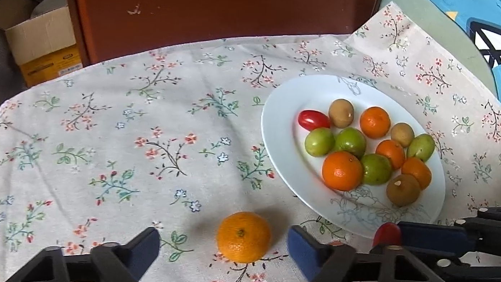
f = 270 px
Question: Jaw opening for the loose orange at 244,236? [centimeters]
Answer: Approx. 3.4 centimeters

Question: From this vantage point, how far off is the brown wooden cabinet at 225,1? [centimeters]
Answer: Approx. 27.6 centimeters

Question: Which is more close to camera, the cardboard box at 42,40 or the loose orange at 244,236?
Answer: The loose orange

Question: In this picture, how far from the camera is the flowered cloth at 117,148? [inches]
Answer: Approx. 8.7 inches

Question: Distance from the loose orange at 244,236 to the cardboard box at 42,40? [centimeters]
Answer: Approx. 41.7 centimeters

